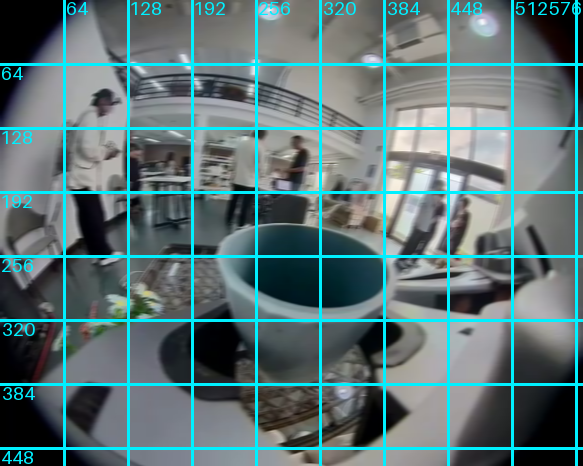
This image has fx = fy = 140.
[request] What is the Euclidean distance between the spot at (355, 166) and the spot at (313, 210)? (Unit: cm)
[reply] 331 cm
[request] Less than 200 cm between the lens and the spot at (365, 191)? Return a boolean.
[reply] false
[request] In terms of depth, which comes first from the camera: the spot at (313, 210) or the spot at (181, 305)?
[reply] the spot at (181, 305)
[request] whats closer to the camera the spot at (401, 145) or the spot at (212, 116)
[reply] the spot at (212, 116)
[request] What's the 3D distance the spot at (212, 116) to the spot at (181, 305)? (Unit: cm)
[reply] 445 cm
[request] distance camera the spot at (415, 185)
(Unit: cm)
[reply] 307 cm
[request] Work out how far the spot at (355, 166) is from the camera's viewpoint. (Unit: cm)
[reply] 448 cm
